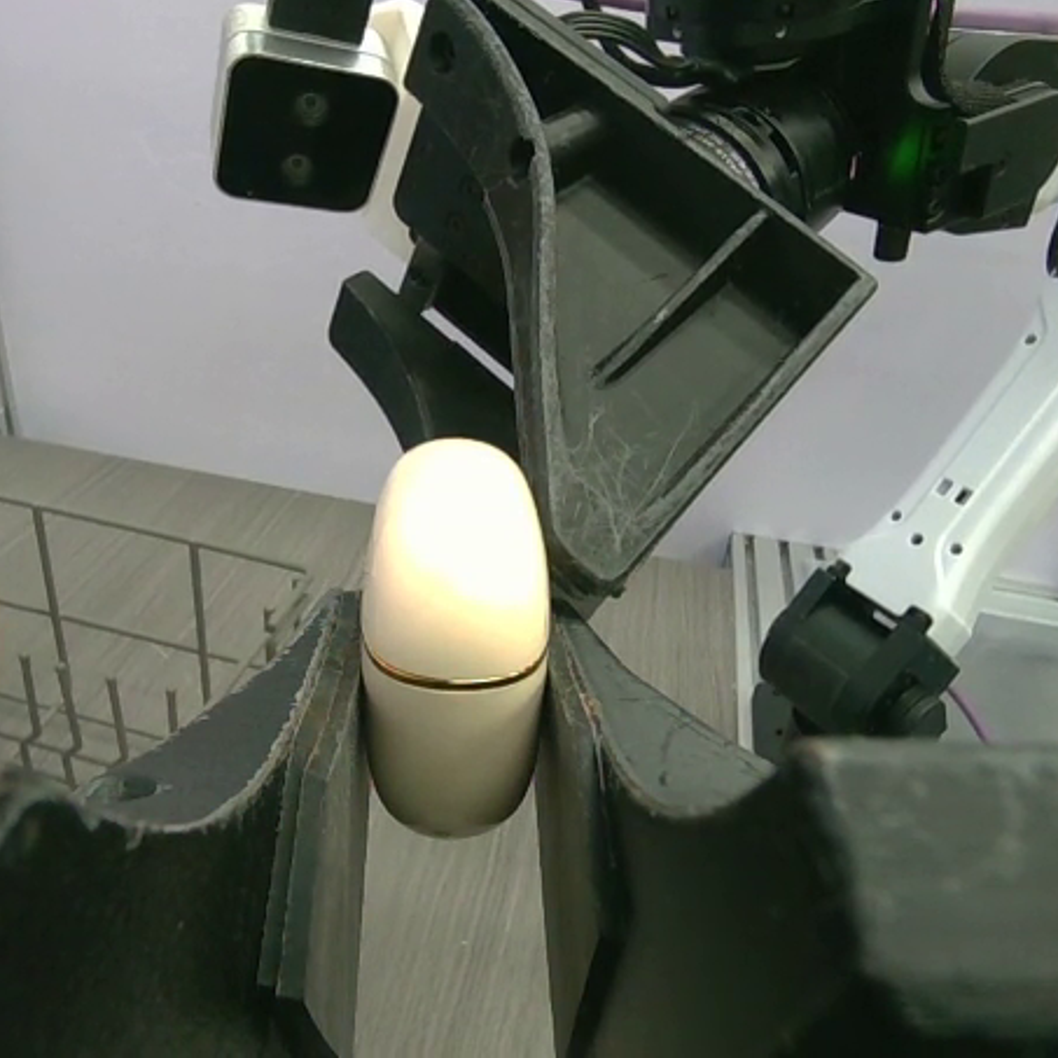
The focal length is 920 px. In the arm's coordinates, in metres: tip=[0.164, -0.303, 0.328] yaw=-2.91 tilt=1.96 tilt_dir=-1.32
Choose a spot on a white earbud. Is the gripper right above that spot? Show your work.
White earbud: at (458, 578)
Where the gripper would land: below the picture
Offset right in the picture ≈ 0.000 m
Offset up in the picture ≈ -0.038 m, after correcting for the viewing angle (in raw pixels, the point is above the landing spot)
Picture right, in the arm's axes = (cos(yaw), sin(yaw)) = (cos(-2.91), sin(-2.91)) = (-0.973, -0.230)
Picture up, in the arm's axes = (-sin(yaw), cos(yaw)) = (0.230, -0.973)
Move = offset right * picture right + offset up * picture up = 0.000 * (-0.973, -0.230) + (-0.038) * (0.230, -0.973) = (-0.009, 0.037) m
Target = tip + move = (0.164, -0.303) + (-0.009, 0.037) = (0.155, -0.266) m
Distance to move = sqrt((-0.009)^2 + 0.037^2) = 0.038 m
Lined up (within 0.02 m)? 0.038 >= 0.02, so no
